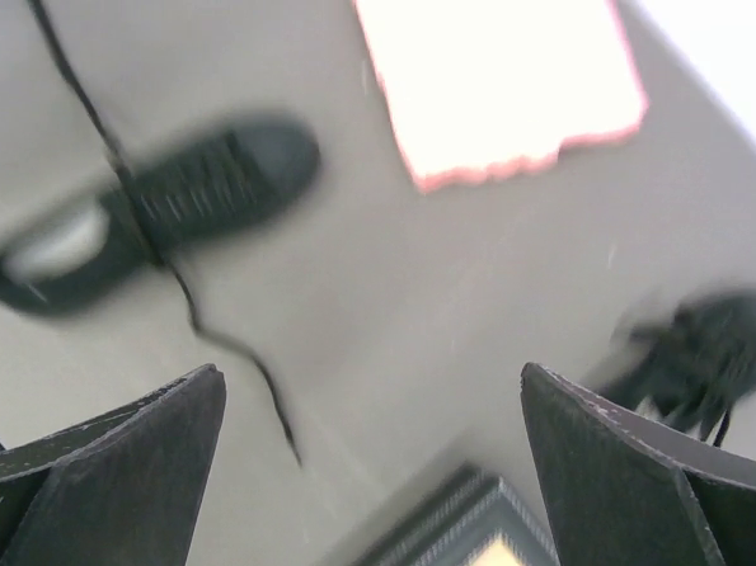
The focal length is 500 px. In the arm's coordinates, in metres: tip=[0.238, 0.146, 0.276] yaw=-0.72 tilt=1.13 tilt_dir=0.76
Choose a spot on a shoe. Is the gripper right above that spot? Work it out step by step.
Shoe: at (724, 343)
Spot straight below the gripper: (314, 411)
Gap right in the image ≈ 0.345 m
Gap up in the image ≈ 0.059 m
Image right, in the arm's axes = (cos(yaw), sin(yaw)) = (cos(-0.72), sin(-0.72)) = (0.752, -0.659)
Image up, in the arm's axes = (-sin(yaw), cos(yaw)) = (0.659, 0.752)
Move = gap right · image right + gap up · image up = 0.345 · (0.752, -0.659) + 0.059 · (0.659, 0.752) = (0.298, -0.183) m
New position = tip + move = (0.238, 0.146) + (0.298, -0.183) = (0.536, -0.037) m
Length of the move = √(0.298² + (-0.183)²) = 0.350 m
Lined up (within 0.02 m)? 0.350 ≥ 0.02, so no
